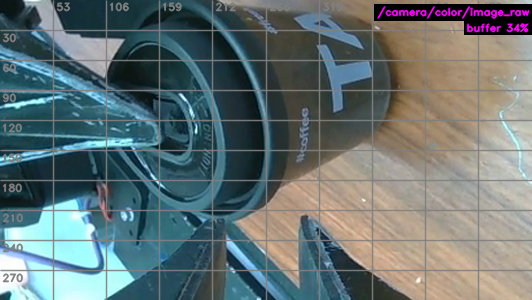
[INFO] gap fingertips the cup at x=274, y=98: 46 mm.
